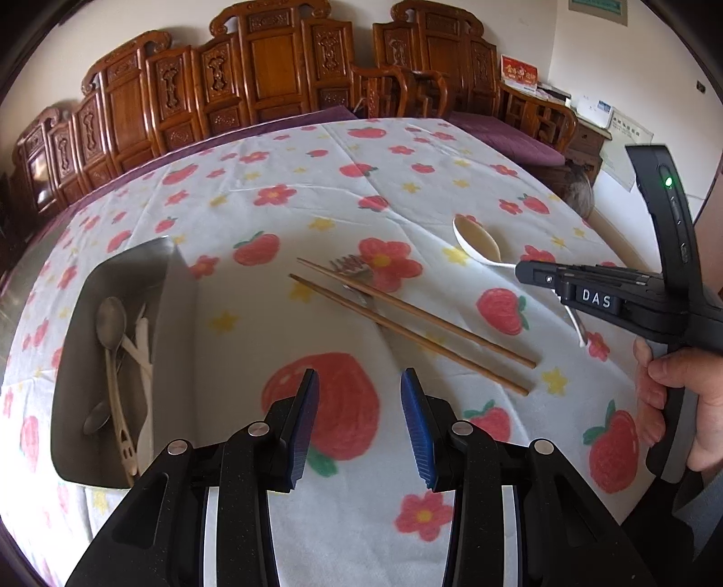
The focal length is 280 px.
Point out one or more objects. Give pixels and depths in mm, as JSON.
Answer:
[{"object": "tray", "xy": [179, 316], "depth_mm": 178}, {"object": "fork", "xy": [348, 267], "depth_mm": 248}]

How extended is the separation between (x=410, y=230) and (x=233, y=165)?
0.34 m

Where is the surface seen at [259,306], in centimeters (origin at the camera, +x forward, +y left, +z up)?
(22.1, 8.5, 0.0)

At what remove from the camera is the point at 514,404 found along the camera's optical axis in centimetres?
16.9

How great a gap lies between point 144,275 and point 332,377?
0.22 m

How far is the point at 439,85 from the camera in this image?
0.59 m

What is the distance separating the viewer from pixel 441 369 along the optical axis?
7.42 inches

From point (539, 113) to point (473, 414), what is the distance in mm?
1435

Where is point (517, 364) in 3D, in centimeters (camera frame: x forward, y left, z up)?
(18.8, -12.1, -4.4)

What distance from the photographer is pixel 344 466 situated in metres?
0.15

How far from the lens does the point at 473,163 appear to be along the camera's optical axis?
405 millimetres

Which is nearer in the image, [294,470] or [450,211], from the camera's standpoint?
[294,470]

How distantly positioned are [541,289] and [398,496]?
0.745 feet

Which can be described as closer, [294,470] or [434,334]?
[294,470]

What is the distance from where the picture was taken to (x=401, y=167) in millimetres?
377

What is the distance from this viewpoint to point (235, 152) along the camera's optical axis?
1.459ft

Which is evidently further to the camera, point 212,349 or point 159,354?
point 212,349

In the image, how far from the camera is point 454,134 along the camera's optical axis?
1.672 ft
